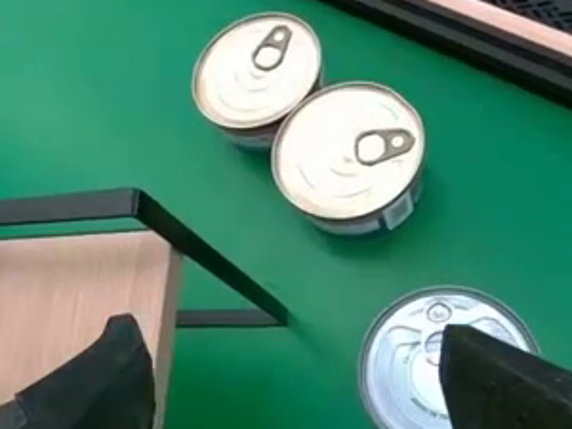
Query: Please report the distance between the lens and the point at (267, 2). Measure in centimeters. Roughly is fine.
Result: 48 cm
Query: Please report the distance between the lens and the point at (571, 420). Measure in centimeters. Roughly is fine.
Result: 7 cm
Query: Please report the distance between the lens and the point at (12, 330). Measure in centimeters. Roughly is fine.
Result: 24 cm
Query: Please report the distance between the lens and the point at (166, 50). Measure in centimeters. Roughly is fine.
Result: 49 cm
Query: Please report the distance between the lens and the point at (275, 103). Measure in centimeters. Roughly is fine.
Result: 38 cm
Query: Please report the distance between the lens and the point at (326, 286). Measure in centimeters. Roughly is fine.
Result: 37 cm
